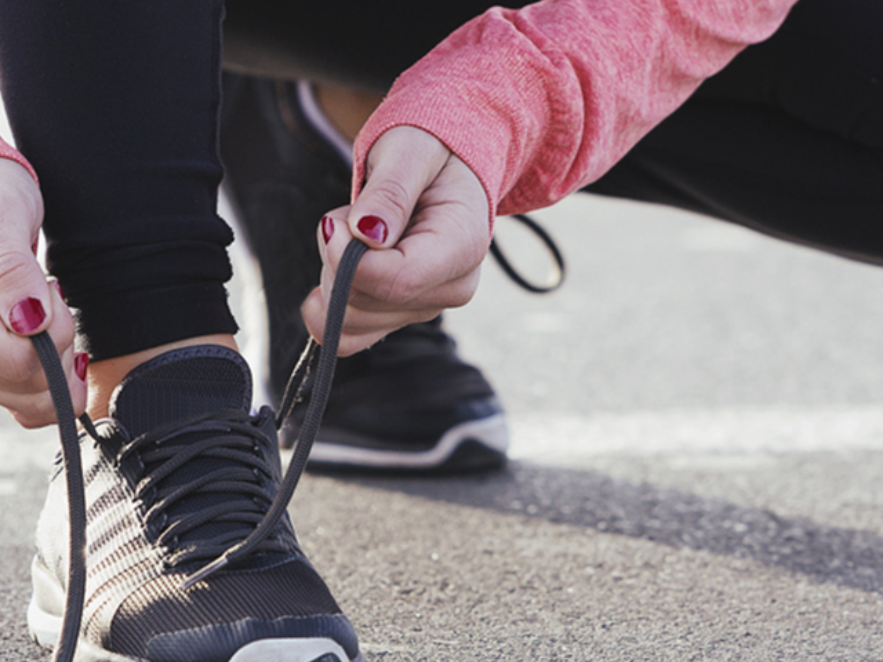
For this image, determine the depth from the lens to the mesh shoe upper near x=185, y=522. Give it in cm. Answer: 77.5 cm
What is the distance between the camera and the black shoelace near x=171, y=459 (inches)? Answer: 30.8 in
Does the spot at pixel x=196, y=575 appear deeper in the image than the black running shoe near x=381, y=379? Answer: no
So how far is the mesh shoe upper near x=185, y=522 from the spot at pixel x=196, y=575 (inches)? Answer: 0.8 in
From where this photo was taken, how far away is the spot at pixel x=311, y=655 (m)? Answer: 0.747 m
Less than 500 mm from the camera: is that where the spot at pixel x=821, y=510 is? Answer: no
